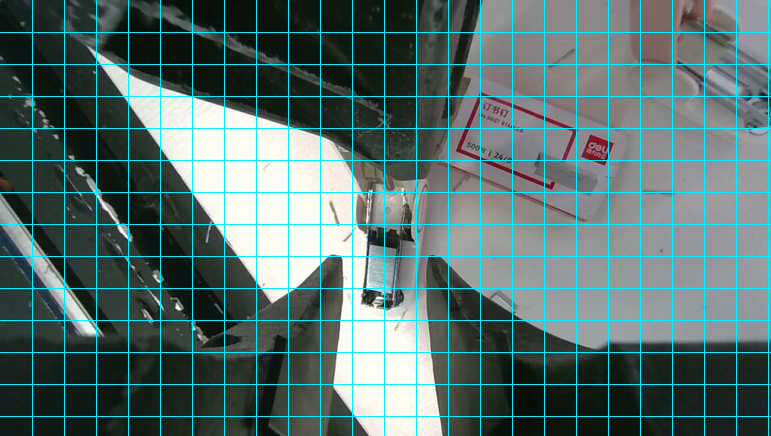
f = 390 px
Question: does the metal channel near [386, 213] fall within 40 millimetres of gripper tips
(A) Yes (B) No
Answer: (A) Yes

